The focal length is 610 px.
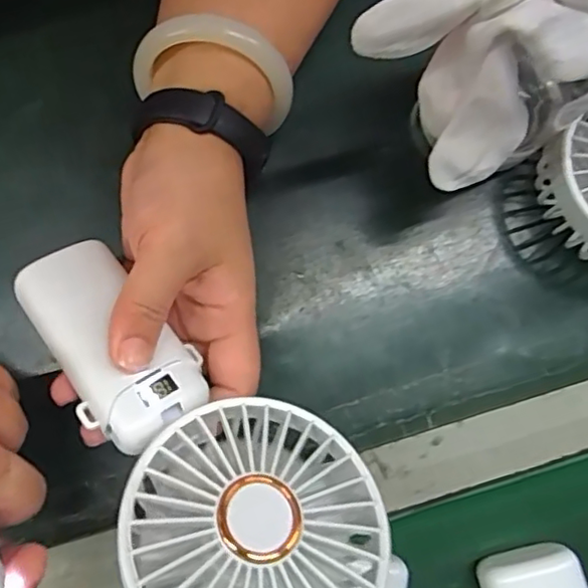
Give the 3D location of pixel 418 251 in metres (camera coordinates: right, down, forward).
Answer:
(0.063, -0.023, 0.319)

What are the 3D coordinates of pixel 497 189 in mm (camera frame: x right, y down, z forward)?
(106, -57, 328)

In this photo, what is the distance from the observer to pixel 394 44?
0.660 feet

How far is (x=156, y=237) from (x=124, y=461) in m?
0.13

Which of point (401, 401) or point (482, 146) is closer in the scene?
point (482, 146)

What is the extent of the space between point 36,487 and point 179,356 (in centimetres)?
7.4

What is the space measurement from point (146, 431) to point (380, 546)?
0.09 metres

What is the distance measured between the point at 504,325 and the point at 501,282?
2.1 cm

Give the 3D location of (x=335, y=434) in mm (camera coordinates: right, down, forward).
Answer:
(14, 51, 232)

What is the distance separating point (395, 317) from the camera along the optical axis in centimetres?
31.6

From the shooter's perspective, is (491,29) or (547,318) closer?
(491,29)

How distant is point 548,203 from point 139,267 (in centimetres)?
20.7

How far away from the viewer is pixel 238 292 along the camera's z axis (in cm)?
24.9

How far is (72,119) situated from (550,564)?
1.041 ft

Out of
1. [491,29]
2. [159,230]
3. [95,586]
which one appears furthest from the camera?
[95,586]

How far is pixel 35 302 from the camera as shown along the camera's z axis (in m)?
0.25

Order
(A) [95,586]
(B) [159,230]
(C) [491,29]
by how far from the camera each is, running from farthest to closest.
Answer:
(A) [95,586] → (B) [159,230] → (C) [491,29]

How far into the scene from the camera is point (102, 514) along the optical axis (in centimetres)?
29.1

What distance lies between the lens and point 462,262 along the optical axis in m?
0.32

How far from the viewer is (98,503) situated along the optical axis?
0.29 m

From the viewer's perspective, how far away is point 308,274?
31.4cm

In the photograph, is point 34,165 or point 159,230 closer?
point 159,230

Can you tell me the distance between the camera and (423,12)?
191 millimetres
